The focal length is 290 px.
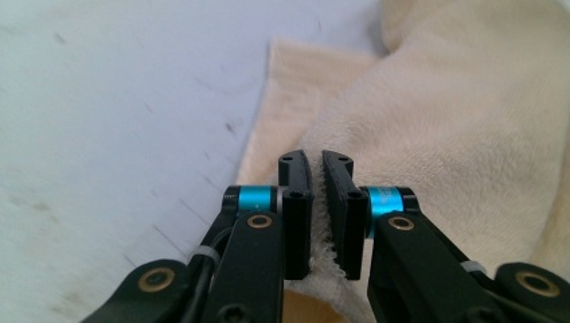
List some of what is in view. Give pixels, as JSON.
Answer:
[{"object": "towel", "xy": [456, 135]}]

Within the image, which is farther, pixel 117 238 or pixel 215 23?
pixel 215 23

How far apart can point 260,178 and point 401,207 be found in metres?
0.114

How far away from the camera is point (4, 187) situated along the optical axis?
0.159 m

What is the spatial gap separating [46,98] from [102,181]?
8.0 cm

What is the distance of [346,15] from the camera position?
0.299 metres

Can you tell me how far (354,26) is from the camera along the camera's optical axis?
291mm

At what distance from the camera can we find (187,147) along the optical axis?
18.9cm

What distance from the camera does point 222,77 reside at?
227mm

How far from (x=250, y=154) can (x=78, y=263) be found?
10.9 cm

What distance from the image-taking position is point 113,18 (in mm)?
246

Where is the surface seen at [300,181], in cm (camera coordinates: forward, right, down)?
(9.0, 0.5, 0.6)

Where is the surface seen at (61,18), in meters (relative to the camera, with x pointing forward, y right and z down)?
(0.238, -0.184, -0.118)

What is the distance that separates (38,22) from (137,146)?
152mm

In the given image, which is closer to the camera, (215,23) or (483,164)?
(483,164)

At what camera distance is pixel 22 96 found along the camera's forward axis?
0.192 meters

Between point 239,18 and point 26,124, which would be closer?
point 26,124

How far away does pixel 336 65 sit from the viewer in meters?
0.255
